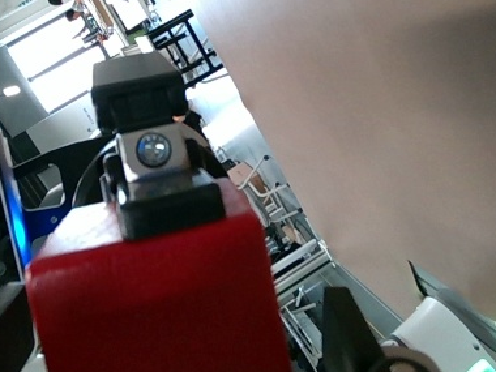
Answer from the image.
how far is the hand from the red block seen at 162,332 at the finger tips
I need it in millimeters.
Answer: 19
